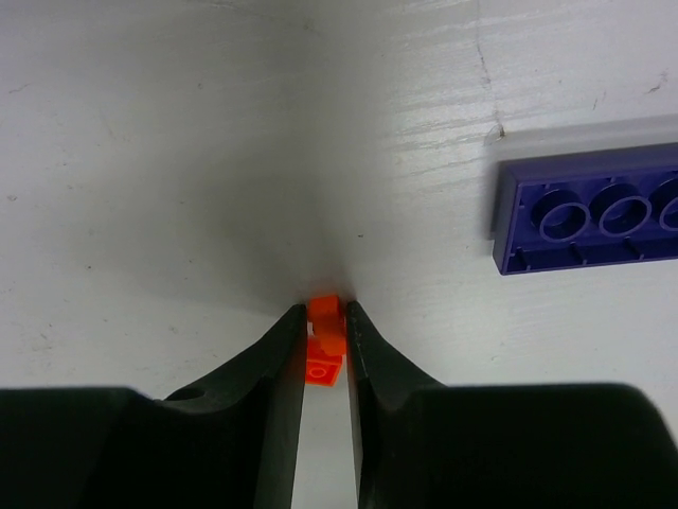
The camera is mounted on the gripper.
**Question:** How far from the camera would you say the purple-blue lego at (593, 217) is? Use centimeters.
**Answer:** Approx. 11.2 centimeters.

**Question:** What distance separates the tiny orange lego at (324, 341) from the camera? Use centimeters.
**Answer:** Approx. 14.6 centimeters.

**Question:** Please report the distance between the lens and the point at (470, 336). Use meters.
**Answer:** Approx. 0.156 meters.

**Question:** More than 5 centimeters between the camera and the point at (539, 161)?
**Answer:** Yes.

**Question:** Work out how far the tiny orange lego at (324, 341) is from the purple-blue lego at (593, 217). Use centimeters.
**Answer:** Approx. 9.1 centimeters.

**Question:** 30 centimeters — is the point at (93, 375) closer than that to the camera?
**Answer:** Yes.

